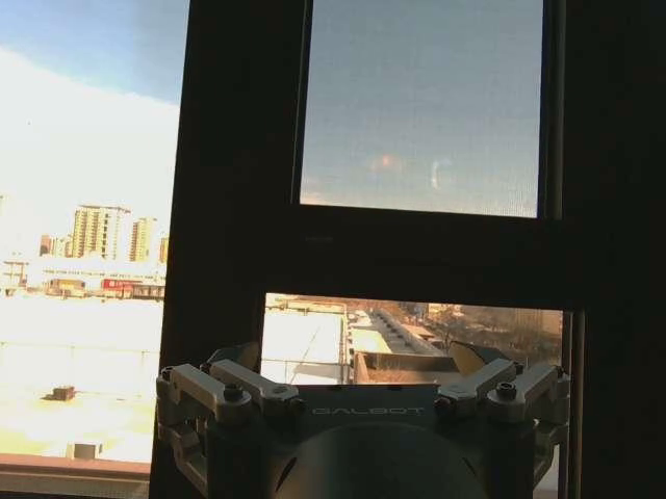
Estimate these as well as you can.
Find the depth of the dark vertical frame post at pixel 224,208. -> From where the picture was taken, the dark vertical frame post at pixel 224,208 is about 311 mm away.
Please tell me the depth of the surface at 230,172 as seen from the camera. -> Relative to the camera, the surface at 230,172 sits at a depth of 313 mm.
The surface at 364,183 — depth? -> The depth of the surface at 364,183 is 307 mm.
camera to the surface at 433,151 distance pls -> Relative to the camera, the surface at 433,151 sits at a depth of 298 mm.
Tell me the distance from the camera to the surface at 304,128. -> In camera coordinates, the surface at 304,128 has a depth of 304 mm.
